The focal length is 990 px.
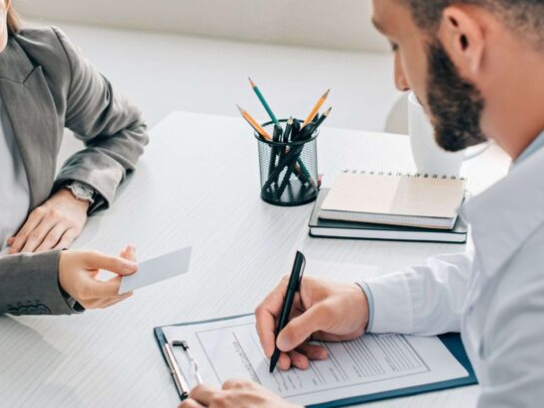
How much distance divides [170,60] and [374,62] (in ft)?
1.83

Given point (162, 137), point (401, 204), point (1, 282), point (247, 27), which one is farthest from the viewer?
point (247, 27)

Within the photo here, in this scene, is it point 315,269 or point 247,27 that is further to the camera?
point 247,27

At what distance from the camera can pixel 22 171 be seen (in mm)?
1503

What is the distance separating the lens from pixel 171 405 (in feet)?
3.43

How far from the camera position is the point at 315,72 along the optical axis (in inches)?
103

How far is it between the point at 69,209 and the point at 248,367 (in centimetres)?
47

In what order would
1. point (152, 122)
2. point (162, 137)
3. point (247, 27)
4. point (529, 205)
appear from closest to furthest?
point (529, 205)
point (162, 137)
point (152, 122)
point (247, 27)

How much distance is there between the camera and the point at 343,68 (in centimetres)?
269

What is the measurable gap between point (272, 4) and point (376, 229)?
151 centimetres

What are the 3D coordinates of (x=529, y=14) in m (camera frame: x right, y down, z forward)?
(0.21, -0.16, 0.84)

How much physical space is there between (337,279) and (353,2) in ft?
5.14

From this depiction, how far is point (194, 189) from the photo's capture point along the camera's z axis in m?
1.56

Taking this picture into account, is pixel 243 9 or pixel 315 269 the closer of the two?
pixel 315 269

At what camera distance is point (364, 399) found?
1.06 meters

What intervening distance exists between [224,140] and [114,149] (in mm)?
232

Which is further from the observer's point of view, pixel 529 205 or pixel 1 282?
pixel 1 282

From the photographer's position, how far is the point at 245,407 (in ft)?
3.23

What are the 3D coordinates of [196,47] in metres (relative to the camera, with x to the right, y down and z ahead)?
(-0.22, -0.45, 2.84)

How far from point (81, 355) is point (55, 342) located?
0.05 m

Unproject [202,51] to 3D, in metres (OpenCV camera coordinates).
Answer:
(-0.20, -0.43, 2.81)

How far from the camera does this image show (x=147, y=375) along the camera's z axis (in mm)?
1090

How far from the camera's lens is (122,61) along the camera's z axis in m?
2.70
